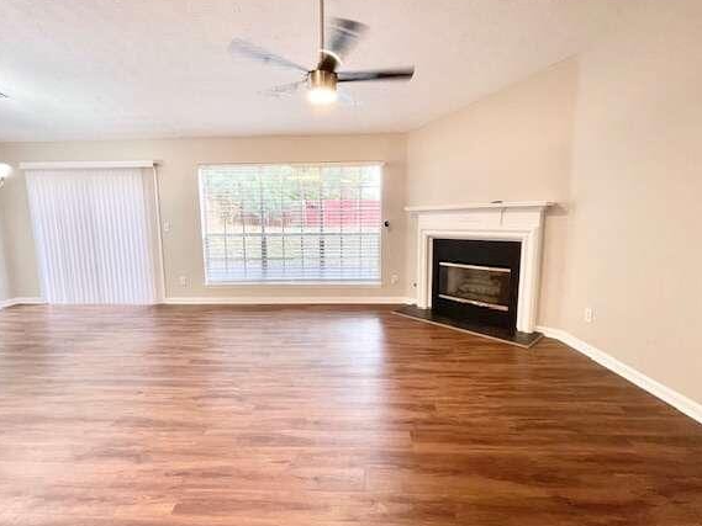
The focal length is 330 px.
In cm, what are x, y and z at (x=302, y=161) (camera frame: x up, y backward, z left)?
(147, -473, 70)

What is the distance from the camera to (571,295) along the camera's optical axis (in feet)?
10.6

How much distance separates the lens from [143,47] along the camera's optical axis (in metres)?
2.73

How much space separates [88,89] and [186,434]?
12.0 ft

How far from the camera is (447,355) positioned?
10.2ft

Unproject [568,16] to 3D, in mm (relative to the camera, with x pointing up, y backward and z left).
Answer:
(1893, -2483, -1667)

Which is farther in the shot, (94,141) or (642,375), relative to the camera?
(94,141)

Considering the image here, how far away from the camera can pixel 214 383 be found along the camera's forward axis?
264cm

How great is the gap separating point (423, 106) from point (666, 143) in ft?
7.69

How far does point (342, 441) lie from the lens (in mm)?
1932

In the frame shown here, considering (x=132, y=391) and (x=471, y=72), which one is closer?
(x=132, y=391)

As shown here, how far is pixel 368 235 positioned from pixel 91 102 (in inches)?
147

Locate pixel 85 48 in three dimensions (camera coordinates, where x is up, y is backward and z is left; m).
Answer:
(1.82, -2.74, 2.24)

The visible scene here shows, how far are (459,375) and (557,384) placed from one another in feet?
2.34

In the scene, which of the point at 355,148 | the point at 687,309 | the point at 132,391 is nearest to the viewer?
the point at 687,309

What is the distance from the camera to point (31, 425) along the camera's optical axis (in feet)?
6.98

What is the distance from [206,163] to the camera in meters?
4.80

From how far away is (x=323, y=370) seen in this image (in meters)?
2.85

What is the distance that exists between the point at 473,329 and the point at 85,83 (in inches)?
191

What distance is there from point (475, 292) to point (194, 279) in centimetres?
411

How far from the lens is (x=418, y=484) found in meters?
1.61

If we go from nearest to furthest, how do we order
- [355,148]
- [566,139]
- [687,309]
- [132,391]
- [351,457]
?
[351,457] → [687,309] → [132,391] → [566,139] → [355,148]

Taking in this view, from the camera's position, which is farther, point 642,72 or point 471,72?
point 471,72
